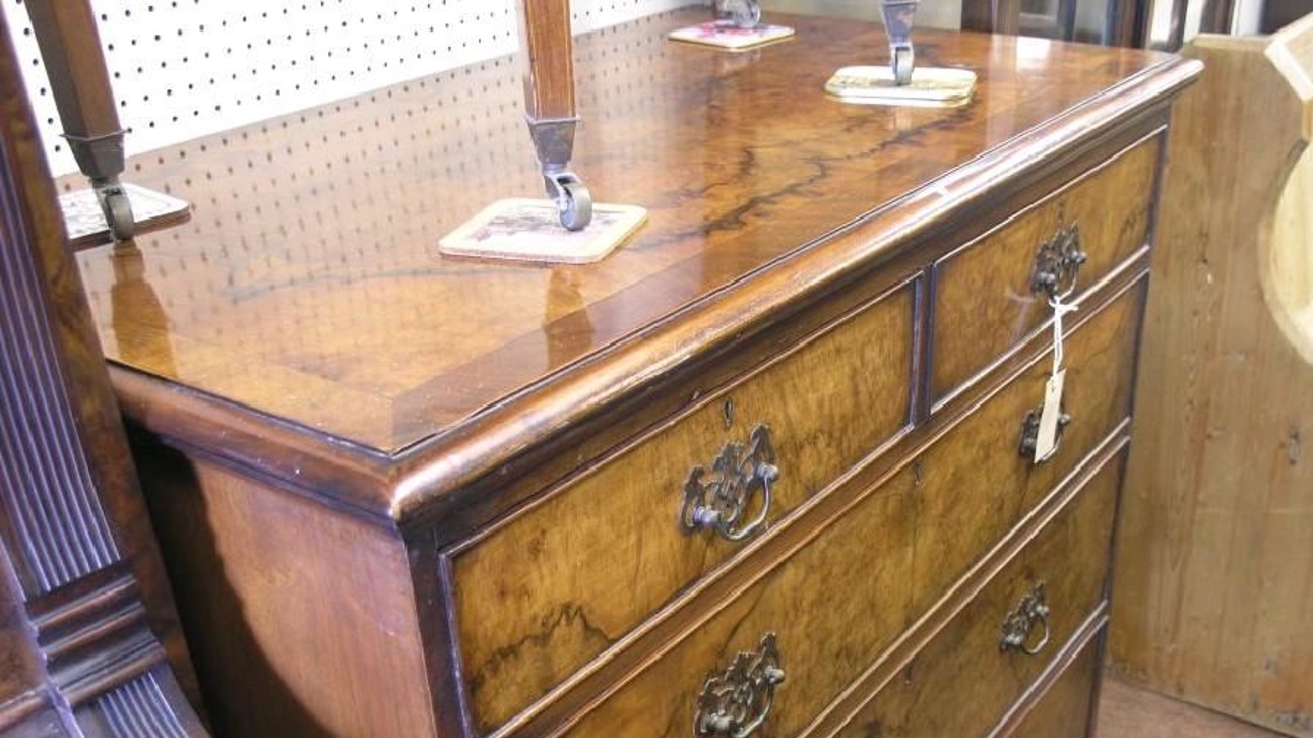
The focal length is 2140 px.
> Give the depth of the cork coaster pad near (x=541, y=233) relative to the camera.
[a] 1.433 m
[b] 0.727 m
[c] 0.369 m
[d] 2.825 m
[a]
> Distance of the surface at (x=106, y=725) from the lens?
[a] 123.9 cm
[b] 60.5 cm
[a]
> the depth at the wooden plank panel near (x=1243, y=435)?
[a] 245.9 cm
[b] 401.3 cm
[a]
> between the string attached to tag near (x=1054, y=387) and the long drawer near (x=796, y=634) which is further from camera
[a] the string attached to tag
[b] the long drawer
[a]
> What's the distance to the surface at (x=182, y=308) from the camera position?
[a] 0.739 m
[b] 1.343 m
[b]
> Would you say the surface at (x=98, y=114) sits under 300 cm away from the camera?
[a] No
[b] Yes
[b]
